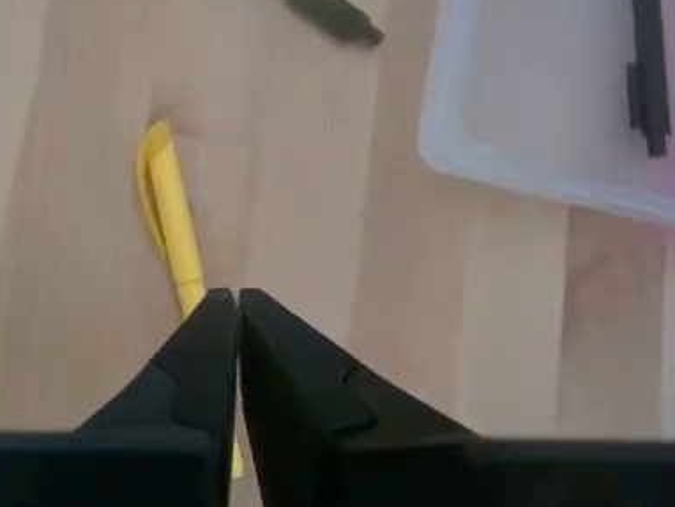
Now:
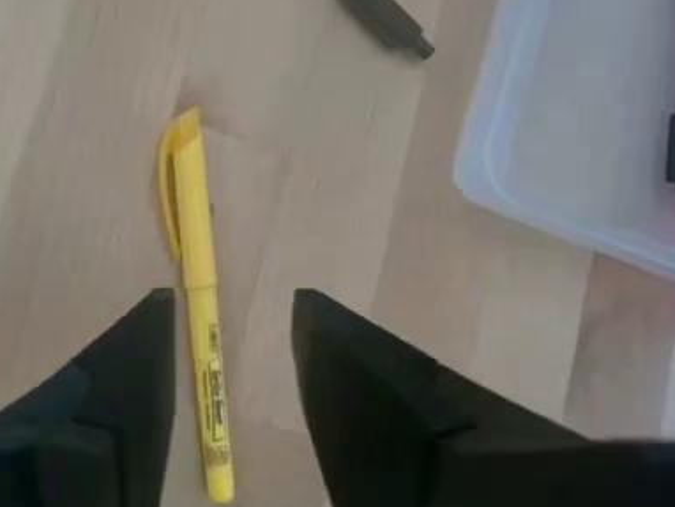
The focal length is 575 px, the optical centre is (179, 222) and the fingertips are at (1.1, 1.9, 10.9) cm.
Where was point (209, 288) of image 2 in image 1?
[196, 282]
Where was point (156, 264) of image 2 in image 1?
[145, 265]
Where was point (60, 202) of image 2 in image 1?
[53, 220]
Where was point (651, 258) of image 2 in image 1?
[623, 205]
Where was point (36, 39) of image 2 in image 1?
[14, 77]
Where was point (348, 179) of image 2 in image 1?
[318, 164]
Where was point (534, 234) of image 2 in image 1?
[507, 195]
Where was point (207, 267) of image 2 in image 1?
[192, 263]
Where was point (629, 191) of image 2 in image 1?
[594, 144]
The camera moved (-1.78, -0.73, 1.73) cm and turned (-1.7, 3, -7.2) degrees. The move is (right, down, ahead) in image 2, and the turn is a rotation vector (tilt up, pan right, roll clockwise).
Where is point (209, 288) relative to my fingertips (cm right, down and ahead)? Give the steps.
Match in image 1: (196, 282)
Lens distortion: small
Without the rotation = (196, 282) rotated by (1.7, -3, 7.2) degrees = (159, 265)
Shift in x = 159 - 209 = -50 px
Pixels from centre = 159 - 179 = -20 px
Depth = (focal length × move right - pixels from centre × move ahead) / shift = (575 × (-1.78) - (-20) × 1.73) / (-50) = (-1023.5 - (-34.6)) / (-50) = -988.9 / (-50) = 19.8 cm
Right of the camera = (x - centre x) × depth / focal length = (209 - 179) × 19.8 / 575 = 1.0 cm
Down from the camera = (y - centre y) × depth / focal length = (288 - 222) × 19.8 / 575 = 2.3 cm
Offset = (right, down, depth) - fingertips = (1.0, 2.3, 19.8) - (1.1, 1.9, 10.9) = (-0.1, 0.4, 8.9) cm
If I closed now, would that point be between the fingertips? no
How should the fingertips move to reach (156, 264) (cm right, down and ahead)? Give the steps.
Match in image 1: (145, 265)
Lens distortion: small
Without the rotation = (145, 265) rotated by (1.7, -3, 7.2) degrees = (111, 242)
Shift in x = 111 - 156 = -45 px
Pixels from centre = 111 - 179 = -68 px
Depth = (focal length × move right - pixels from centre × move ahead) / shift = (575 × (-1.78) - (-68) × 1.73) / (-45) = (-1023.5 - (-117.64)) / (-45) = -905.86 / (-45) = 20.1 cm
Right of the camera = (x - centre x) × depth / focal length = (156 - 179) × 20.1 / 575 = -0.8 cm
Down from the camera = (y - centre y) × depth / focal length = (264 - 222) × 20.1 / 575 = 1.5 cm
Offset = (right, down, depth) - fingertips = (-0.8, 1.5, 20.1) - (1.1, 1.9, 10.9) = (-1.9, -0.4, 9.2) cm
If I closed now, would that point be between the fingertips? no
